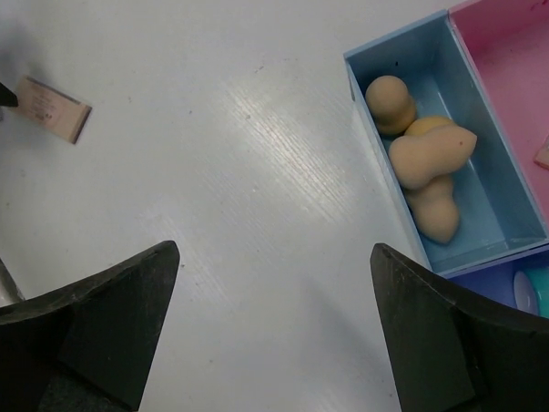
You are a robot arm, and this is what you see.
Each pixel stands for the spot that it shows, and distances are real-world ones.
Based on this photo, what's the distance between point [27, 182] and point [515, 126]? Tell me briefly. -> Around 503 mm.
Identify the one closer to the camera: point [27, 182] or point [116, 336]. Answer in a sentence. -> I'd say point [116, 336].
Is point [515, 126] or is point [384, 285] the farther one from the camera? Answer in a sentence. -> Point [515, 126] is deeper.
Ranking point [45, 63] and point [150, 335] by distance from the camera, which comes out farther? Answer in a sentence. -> My answer is point [45, 63].
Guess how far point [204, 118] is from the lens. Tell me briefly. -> 364 mm.
